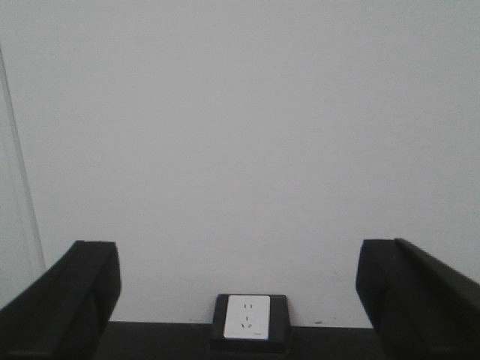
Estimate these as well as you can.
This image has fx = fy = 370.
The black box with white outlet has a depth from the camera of 72.3 centimetres.
